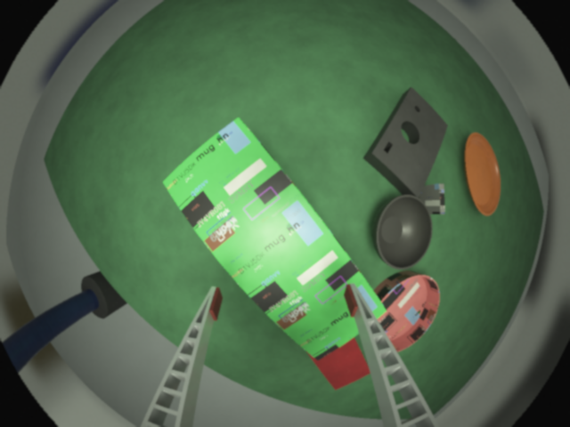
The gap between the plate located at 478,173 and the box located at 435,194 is 11.7 cm.
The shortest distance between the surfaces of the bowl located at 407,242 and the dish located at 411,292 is 1.9 cm.
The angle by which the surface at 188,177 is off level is 0°.
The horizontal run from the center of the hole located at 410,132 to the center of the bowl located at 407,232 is 14.4 cm.
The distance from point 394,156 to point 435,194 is 8.0 cm.
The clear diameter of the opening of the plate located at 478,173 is 16.7 cm.
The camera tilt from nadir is 3°.
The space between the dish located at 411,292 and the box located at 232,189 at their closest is 2.2 cm.
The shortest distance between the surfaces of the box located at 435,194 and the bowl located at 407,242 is 0.7 cm.
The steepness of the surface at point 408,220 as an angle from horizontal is 34°.
